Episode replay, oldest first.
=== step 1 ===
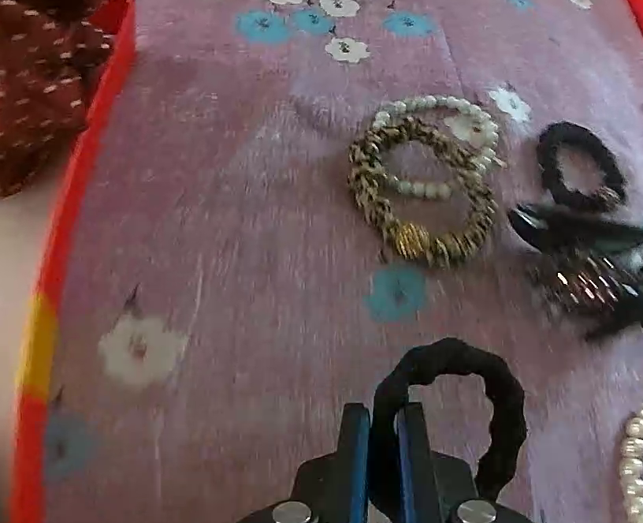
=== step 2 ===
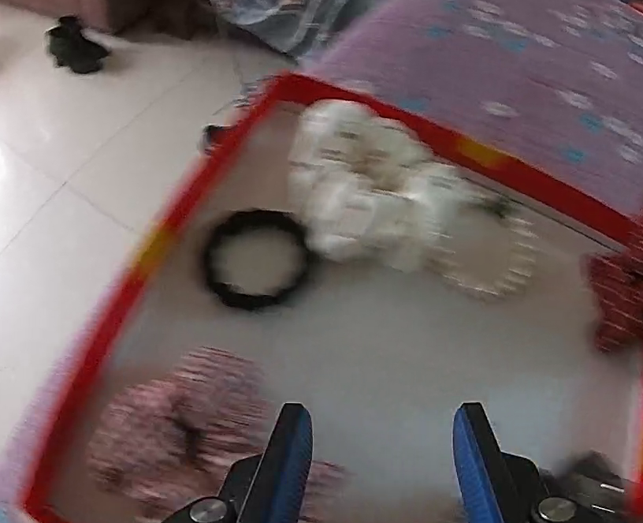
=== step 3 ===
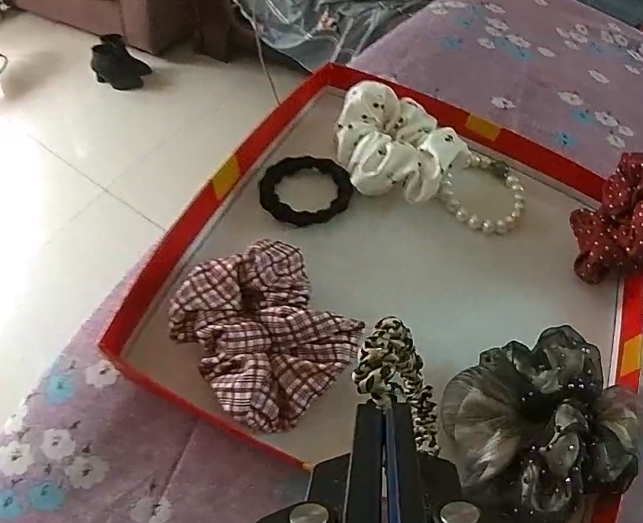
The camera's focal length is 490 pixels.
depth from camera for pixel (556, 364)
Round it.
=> 20 cm
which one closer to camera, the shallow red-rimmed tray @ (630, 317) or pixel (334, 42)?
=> The shallow red-rimmed tray @ (630, 317)
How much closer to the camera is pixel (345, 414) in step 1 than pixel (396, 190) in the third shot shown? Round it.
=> 20 cm
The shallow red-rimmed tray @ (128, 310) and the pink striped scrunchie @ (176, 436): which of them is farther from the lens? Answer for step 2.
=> The shallow red-rimmed tray
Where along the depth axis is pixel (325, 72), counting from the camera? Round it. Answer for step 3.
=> 35 cm
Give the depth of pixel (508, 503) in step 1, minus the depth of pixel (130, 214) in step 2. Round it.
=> -104 cm
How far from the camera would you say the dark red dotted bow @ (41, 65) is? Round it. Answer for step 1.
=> 11 cm
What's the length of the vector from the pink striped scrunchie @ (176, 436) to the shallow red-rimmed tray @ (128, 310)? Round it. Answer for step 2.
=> 7 cm
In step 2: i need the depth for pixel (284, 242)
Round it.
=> 24 cm
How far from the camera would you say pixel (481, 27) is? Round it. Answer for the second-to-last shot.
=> 40 cm
